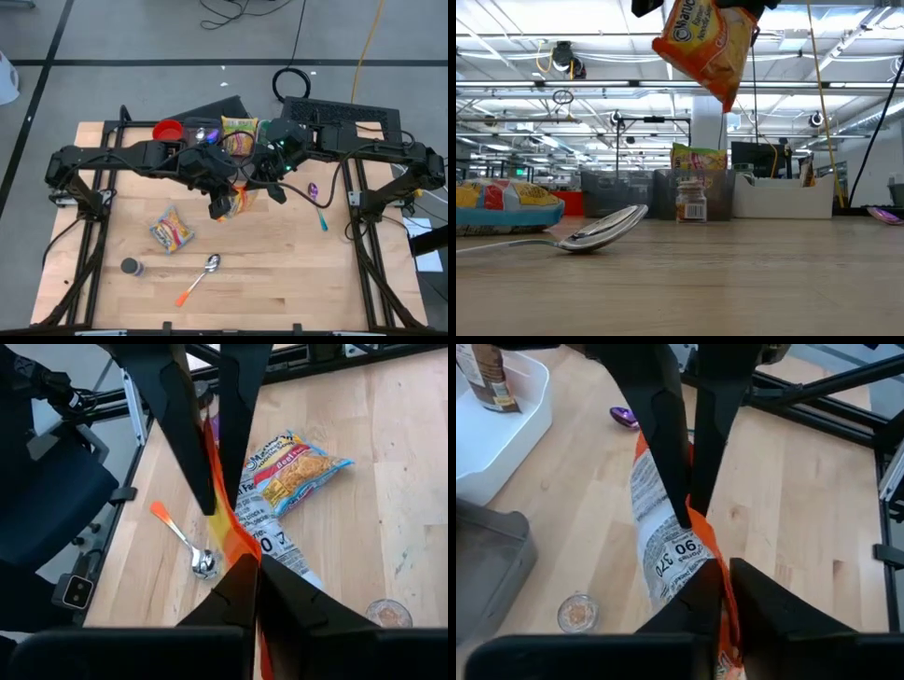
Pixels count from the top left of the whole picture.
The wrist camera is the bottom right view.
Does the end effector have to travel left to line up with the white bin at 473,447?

Yes.

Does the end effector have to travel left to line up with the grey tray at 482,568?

Yes.

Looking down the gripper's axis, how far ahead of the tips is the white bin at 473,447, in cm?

30.4 centimetres.

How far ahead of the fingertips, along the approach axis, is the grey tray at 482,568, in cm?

20.2 centimetres.

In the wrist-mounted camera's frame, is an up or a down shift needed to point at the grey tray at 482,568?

Down.

